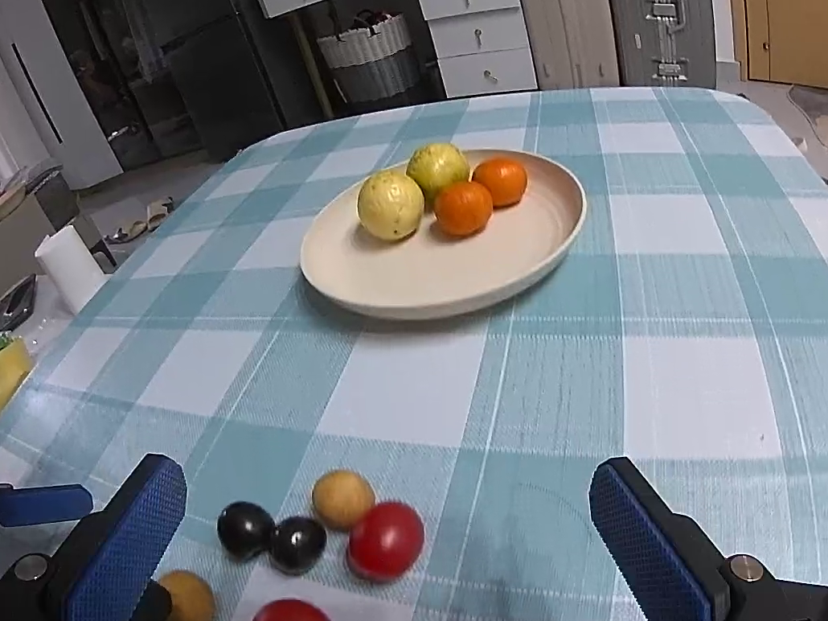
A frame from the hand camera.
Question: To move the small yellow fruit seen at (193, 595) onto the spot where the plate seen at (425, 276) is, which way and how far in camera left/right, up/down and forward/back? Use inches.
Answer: 4.1 inches to the right / 5.6 inches up / 5.5 inches forward.

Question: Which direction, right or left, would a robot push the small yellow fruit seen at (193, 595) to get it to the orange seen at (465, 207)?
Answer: Right.

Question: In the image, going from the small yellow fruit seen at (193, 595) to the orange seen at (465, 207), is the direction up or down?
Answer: Up.

